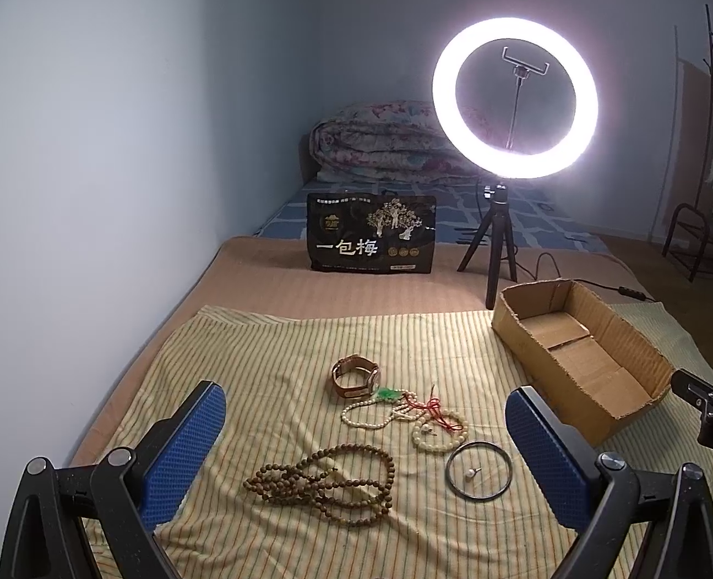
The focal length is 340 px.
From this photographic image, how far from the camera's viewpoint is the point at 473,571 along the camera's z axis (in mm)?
204

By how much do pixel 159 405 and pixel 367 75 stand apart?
1.571m

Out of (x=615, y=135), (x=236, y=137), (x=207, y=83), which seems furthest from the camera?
(x=615, y=135)

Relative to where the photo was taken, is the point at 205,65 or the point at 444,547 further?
the point at 205,65

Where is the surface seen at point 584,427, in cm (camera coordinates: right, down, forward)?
(25.2, 15.3, 29.1)

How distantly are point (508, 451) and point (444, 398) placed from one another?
102mm

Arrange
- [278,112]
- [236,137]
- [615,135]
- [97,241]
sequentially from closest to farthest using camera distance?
1. [97,241]
2. [236,137]
3. [278,112]
4. [615,135]

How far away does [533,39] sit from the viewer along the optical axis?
33.8 centimetres

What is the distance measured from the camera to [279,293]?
587 mm

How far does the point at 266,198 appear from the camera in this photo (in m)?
0.955

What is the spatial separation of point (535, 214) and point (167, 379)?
1127 millimetres

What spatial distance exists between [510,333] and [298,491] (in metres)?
0.330

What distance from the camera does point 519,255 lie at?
706mm

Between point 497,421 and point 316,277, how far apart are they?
0.411m

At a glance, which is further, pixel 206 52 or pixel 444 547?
pixel 206 52

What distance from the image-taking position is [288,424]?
1.156ft

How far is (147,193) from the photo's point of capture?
45.8cm

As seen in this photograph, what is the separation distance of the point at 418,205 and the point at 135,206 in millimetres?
480

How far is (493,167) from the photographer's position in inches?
18.99

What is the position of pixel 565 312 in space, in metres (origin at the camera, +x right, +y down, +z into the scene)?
(0.357, 0.040, 0.504)

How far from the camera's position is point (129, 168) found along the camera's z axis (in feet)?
1.325

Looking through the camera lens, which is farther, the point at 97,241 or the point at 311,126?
the point at 311,126

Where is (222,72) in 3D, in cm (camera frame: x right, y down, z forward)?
(-30.0, -48.4, 60.4)
